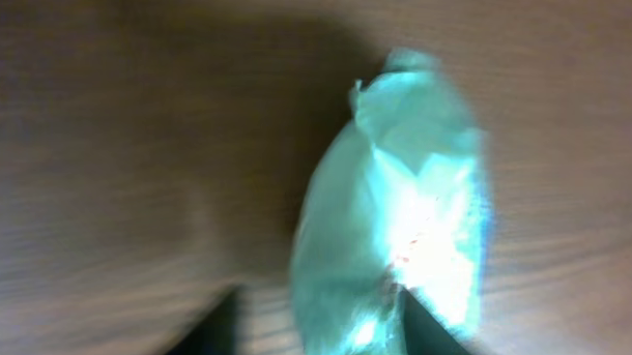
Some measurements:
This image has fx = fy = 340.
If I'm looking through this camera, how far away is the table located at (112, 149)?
93 millimeters
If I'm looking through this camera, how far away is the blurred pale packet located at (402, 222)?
85 millimeters
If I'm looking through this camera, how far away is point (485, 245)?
156 millimeters
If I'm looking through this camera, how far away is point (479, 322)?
170 millimeters
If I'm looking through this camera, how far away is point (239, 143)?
104 millimeters
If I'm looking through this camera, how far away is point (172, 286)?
109 millimeters
